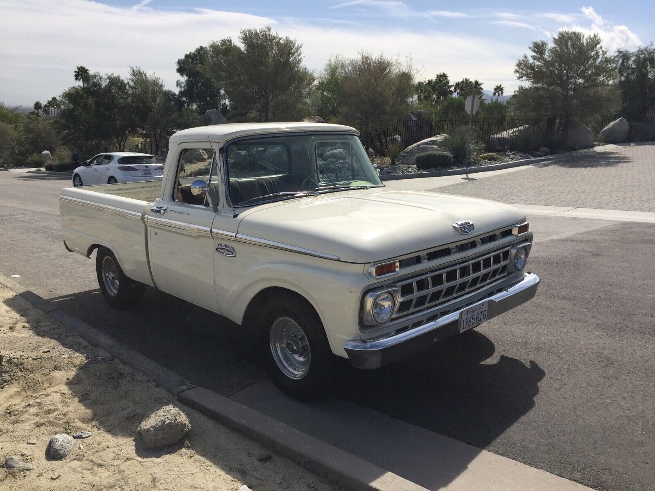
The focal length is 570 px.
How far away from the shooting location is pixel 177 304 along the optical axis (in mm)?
6812

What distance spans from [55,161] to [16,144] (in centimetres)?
1074

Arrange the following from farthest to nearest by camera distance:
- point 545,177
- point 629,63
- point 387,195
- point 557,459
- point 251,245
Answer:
point 629,63, point 545,177, point 387,195, point 251,245, point 557,459

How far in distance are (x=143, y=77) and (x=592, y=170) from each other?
2828 cm

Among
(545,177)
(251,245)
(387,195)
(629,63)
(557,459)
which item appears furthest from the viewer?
(629,63)

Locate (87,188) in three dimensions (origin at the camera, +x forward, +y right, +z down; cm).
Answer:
(702, -294, -70)

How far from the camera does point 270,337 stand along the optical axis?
4273mm

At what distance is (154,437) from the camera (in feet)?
11.8

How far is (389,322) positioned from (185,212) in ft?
7.09

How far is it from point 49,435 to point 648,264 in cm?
737

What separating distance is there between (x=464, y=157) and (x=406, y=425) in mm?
20177

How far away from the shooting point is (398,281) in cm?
372

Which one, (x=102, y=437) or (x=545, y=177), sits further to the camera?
(x=545, y=177)

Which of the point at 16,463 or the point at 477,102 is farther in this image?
the point at 477,102

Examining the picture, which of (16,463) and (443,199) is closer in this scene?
(16,463)

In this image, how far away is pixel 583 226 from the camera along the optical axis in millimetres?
10797

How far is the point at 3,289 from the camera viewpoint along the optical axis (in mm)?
7363

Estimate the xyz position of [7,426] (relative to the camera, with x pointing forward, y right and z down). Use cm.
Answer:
(395, -220, 125)

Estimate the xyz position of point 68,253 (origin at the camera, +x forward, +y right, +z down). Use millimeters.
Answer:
(9734, -4402, 129)

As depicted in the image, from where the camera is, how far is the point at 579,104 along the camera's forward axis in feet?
87.9

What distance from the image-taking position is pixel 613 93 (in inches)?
1056

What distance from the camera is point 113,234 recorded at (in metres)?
6.05

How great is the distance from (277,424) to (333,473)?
619 mm
